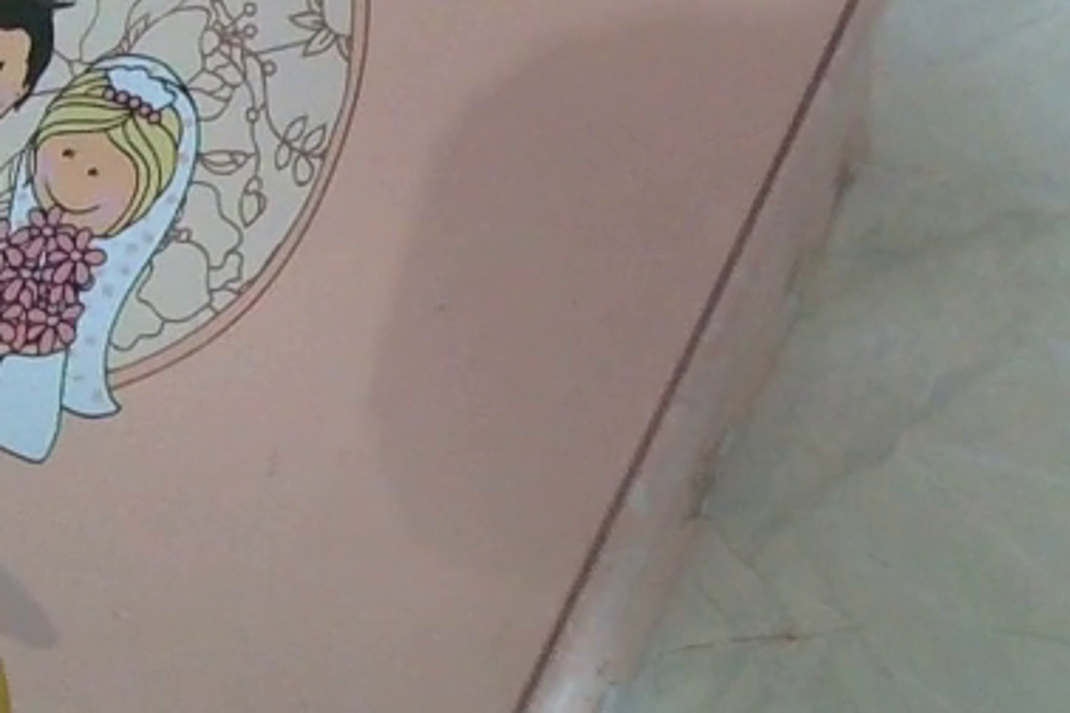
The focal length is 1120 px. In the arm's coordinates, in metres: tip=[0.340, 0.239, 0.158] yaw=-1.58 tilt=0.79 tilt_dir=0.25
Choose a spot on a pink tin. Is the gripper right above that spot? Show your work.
Pink tin: at (324, 273)
Going straight down, the gripper lands at: (730, 619)
Gap right in the image ~ -0.051 m
Gap up in the image ~ 0.054 m
Image right, in the arm's axes = (cos(yaw), sin(yaw)) = (cos(-1.58), sin(-1.58)) = (-0.009, -1.000)
Image up, in the arm's axes = (-sin(yaw), cos(yaw)) = (1.000, -0.009)
Move = gap right * image right + gap up * image up = -0.051 * (-0.009, -1.000) + 0.054 * (1.000, -0.009) = (0.054, 0.051) m
New position = tip + move = (0.340, 0.239) + (0.054, 0.051) = (0.394, 0.290) m
Distance to move = sqrt(0.054**2 + 0.051**2) = 0.074 m
Lined up (within 0.02 m)? 0.074 >= 0.02, so no
